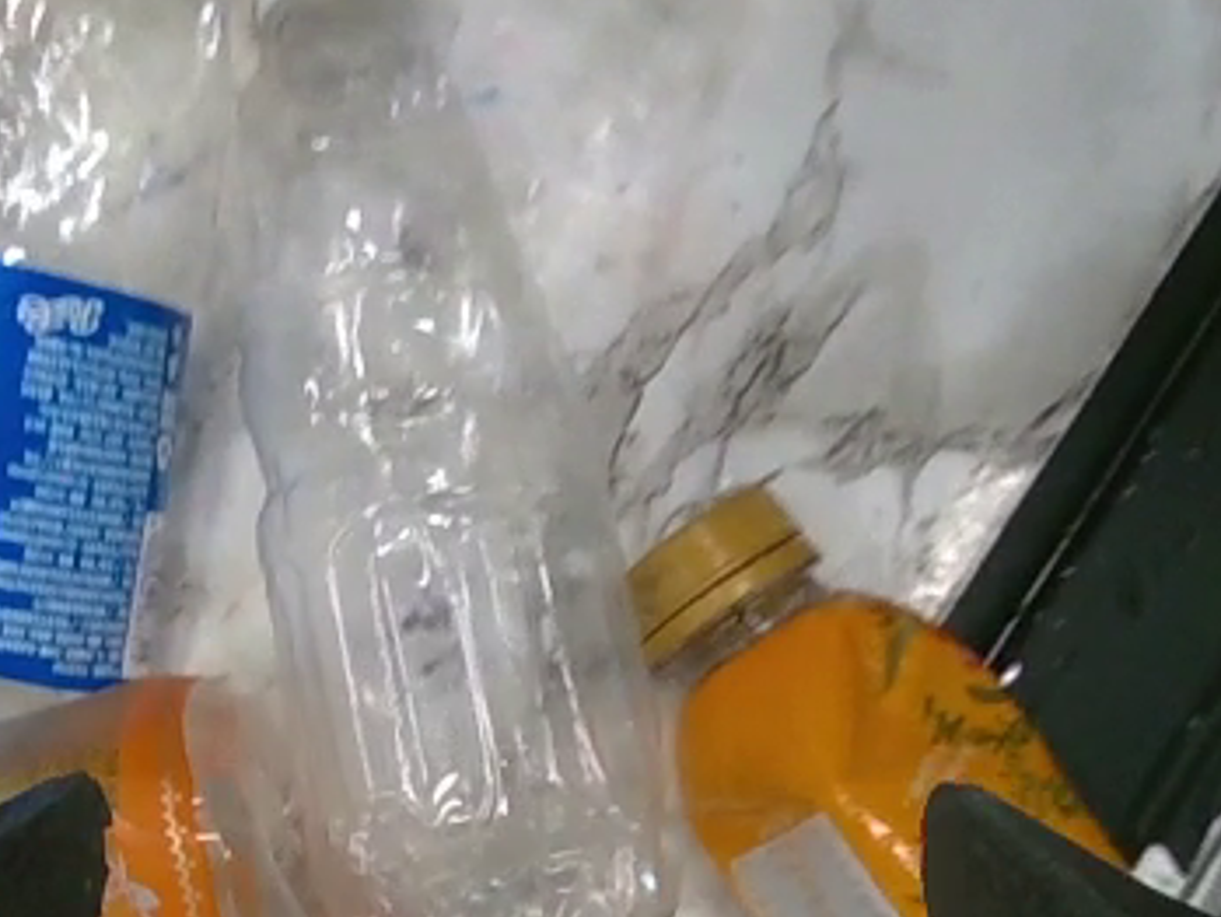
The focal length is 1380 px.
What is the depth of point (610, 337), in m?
0.296
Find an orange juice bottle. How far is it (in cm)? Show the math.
Position in the image: (830, 708)
Endpoints: (728, 879), (1001, 690)
Size in pixels = sqrt((1001 - 728)**2 + (879 - 690)**2) = 332 px
True size ~ 6.3 cm
Depth = focal length * true size / size in pixels = 1380 * 6.3 / 332 = 26.2 cm
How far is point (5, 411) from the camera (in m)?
0.244
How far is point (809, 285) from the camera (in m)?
0.298
